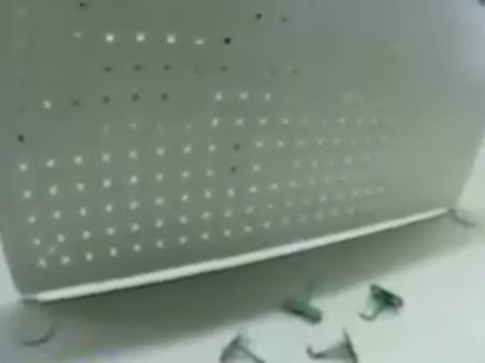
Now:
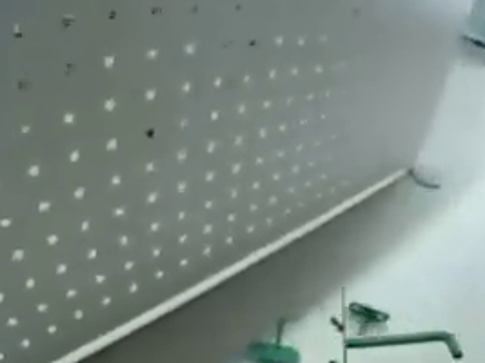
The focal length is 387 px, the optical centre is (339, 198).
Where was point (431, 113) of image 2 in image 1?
[471, 160]
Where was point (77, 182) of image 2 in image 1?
[187, 140]
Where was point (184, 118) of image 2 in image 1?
[265, 116]
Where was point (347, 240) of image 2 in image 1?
[383, 249]
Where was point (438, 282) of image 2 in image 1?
[455, 291]
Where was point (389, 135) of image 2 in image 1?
[429, 170]
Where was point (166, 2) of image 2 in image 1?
[262, 37]
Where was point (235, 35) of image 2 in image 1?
[305, 66]
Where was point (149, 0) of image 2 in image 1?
[252, 35]
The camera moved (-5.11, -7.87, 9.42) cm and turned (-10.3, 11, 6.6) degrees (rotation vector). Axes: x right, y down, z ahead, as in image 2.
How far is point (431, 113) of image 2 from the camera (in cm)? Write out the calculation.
Same point in image 1: (471, 160)
Lens distortion: too large to triangulate
Estimated depth ≈ 58.8 cm
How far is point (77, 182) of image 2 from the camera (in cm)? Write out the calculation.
Same point in image 1: (187, 140)
Lens distortion: too large to triangulate
Estimated depth ≈ 18.9 cm
